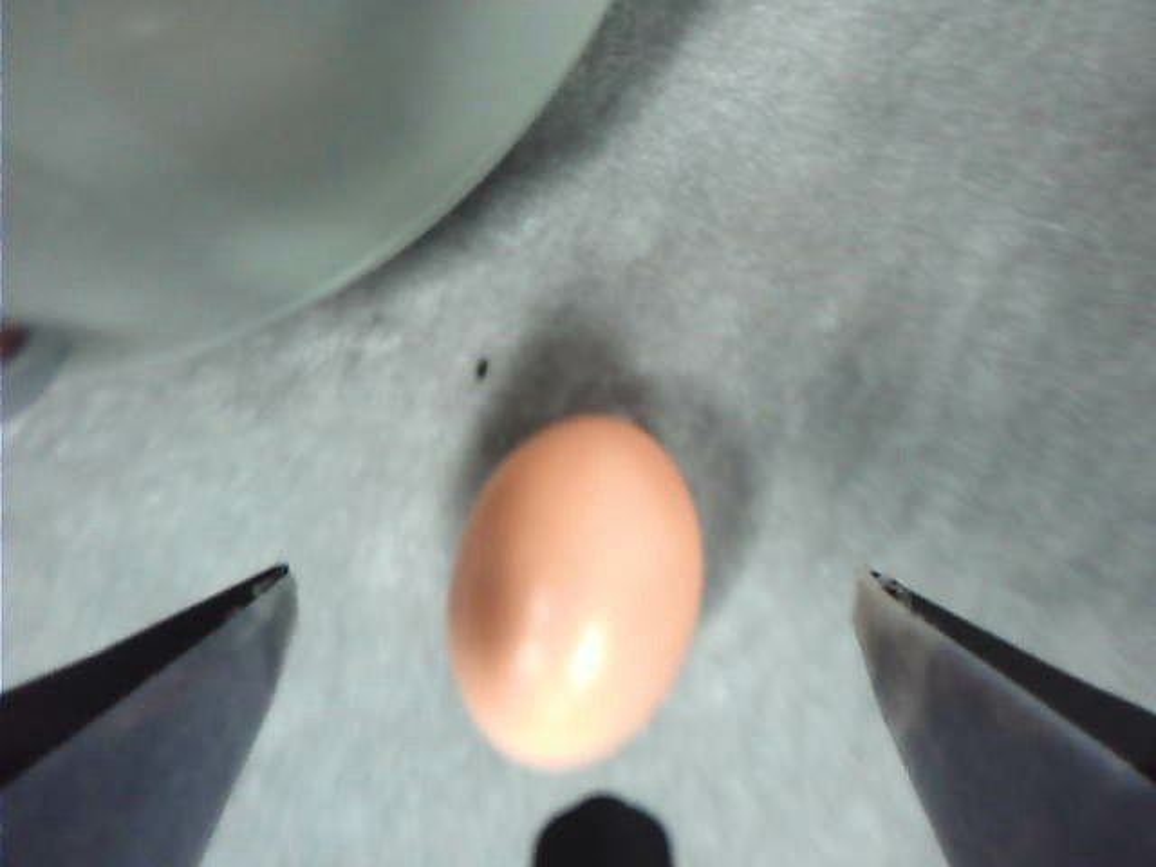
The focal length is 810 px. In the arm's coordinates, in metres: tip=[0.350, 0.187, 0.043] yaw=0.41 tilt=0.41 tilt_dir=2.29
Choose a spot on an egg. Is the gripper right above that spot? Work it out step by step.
Egg: pixel (573, 589)
Spot straight below the gripper: (591, 588)
Offset right in the image ≈ -0.002 m
Offset up in the image ≈ 0.001 m
Image right, in the arm's axes = (cos(yaw), sin(yaw)) = (cos(0.41), sin(0.41)) = (0.917, 0.399)
Image up, in the arm's axes = (-sin(yaw), cos(yaw)) = (-0.399, 0.917)
Move = offset right × image right + offset up × image up = -0.002 × (0.917, 0.399) + 0.001 × (-0.399, 0.917) = (-0.002, 0.000) m
New position = tip + move = (0.350, 0.187) + (-0.002, 0.000) = (0.348, 0.187) m
Distance to move = √((-0.002)² + 0.000²) = 0.002 m
Lined up (within 0.02 m)? 0.002 < 0.02, so yes
